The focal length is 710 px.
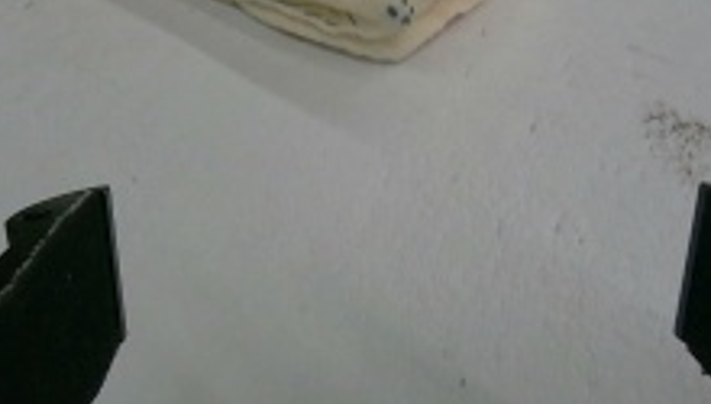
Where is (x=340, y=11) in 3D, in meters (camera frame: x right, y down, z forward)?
(-0.004, -0.055, 0.201)

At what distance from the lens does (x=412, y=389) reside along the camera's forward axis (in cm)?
14.8

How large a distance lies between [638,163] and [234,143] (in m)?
0.107

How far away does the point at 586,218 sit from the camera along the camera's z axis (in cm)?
17.0

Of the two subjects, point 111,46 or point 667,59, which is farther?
point 111,46

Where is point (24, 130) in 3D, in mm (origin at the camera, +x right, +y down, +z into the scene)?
(-102, -22, 212)

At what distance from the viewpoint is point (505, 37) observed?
0.214 m

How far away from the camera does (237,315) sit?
163 millimetres

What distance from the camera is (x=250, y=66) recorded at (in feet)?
0.716

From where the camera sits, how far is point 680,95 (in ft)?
0.629

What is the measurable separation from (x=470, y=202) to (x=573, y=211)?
2.5 cm

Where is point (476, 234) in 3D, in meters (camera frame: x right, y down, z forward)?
(0.029, 0.008, 0.170)

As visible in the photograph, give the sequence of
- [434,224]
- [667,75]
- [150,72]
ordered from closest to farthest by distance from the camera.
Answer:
[434,224]
[667,75]
[150,72]

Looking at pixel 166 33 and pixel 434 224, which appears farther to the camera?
pixel 166 33

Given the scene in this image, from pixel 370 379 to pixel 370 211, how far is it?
1.77 inches

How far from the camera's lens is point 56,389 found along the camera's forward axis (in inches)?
3.13

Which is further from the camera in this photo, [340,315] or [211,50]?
[211,50]

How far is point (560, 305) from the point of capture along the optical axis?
156 millimetres

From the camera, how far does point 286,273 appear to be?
16.9 centimetres

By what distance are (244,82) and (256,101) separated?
0.035ft

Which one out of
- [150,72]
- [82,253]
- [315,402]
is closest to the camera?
[82,253]

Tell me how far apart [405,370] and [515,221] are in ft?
0.153
